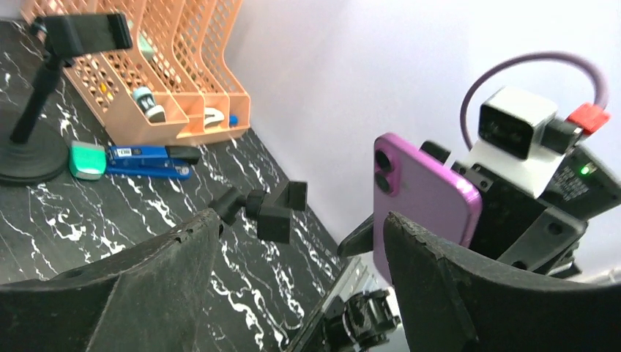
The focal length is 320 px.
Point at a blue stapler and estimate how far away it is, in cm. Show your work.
Pixel: (135, 160)
Edge pixels: (107, 158), (196, 163)
Apparent size = sqrt((196 - 107)**2 + (163 - 158)**2) = 89 px
True size ~ 13.7 cm
Distance = focal length * true size / apparent size = 320 * 13.7 / 89 = 49.3 cm
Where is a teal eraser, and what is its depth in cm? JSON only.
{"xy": [87, 159], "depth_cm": 44.3}
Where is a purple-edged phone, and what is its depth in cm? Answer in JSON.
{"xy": [421, 190], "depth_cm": 16.8}
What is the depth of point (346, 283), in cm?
75.4
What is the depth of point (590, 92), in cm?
57.4
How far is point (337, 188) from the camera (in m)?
0.841
